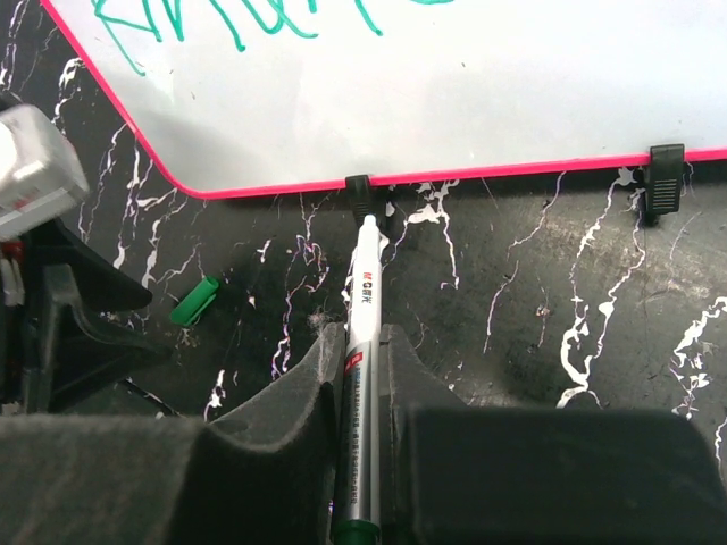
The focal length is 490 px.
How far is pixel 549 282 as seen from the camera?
0.259 meters

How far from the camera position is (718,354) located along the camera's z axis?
0.223 metres

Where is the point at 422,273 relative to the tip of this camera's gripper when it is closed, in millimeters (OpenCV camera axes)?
(34, -19, 139)

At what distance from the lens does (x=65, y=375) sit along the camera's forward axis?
0.880 feet

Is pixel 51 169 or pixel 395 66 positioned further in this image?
pixel 395 66

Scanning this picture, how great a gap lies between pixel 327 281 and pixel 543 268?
0.430ft

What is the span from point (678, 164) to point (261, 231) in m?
0.246

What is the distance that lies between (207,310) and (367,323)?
23.8 centimetres

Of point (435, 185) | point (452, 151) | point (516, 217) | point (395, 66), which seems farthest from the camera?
point (435, 185)

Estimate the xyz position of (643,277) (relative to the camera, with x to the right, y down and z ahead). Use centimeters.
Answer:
(14.1, 0.3, 24.0)

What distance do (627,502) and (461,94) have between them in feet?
0.715

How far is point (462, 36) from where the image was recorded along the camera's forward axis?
20.2 centimetres

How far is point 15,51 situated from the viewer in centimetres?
47.2

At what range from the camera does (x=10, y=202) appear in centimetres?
19.3

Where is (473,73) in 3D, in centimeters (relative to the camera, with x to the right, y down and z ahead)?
(4.8, -8.8, 21.4)

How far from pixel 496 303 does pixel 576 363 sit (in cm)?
5.2

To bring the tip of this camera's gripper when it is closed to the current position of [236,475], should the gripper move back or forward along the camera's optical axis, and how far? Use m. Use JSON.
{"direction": "back", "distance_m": 0.110}

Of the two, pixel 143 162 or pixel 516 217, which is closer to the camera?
pixel 516 217

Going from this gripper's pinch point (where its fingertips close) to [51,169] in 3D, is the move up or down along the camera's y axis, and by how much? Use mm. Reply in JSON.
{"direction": "up", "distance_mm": 58}

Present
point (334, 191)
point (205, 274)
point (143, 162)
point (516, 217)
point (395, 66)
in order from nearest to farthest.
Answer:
point (395, 66) → point (516, 217) → point (334, 191) → point (205, 274) → point (143, 162)

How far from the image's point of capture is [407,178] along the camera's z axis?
0.886 feet

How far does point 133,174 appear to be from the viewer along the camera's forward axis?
39.4 centimetres

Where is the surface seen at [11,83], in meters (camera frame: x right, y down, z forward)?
(-0.324, -0.174, 0.470)

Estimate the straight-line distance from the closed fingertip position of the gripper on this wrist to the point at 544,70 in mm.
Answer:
140

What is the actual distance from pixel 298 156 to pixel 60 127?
27.7cm

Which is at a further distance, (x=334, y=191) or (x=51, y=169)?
(x=334, y=191)

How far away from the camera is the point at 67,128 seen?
431 millimetres
